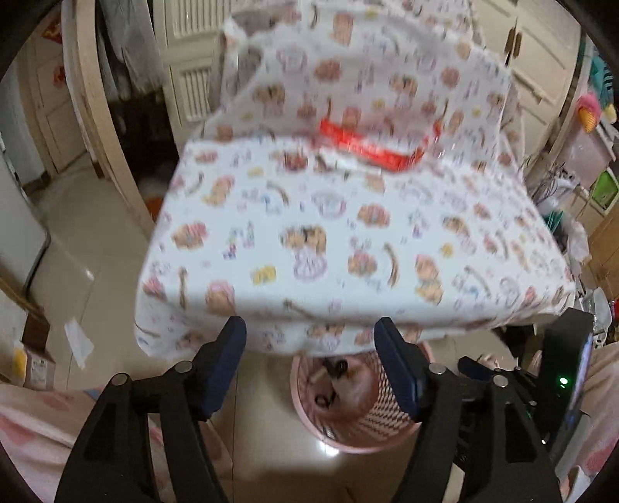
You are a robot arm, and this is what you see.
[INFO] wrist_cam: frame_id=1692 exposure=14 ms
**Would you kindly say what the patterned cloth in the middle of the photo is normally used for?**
A cloth like that is normally used to cover and protect a surface such as a table.

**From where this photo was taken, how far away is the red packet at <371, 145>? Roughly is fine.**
about 265 millimetres

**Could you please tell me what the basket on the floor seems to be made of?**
It seems to be made of plastic.

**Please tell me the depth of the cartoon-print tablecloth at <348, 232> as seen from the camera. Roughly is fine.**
about 202 millimetres

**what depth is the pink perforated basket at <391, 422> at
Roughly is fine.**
about 332 millimetres

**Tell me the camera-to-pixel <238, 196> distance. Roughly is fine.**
about 219 millimetres

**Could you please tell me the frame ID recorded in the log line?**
The frame ID recorded in the log line is 1692.

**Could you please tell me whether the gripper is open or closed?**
It is open.

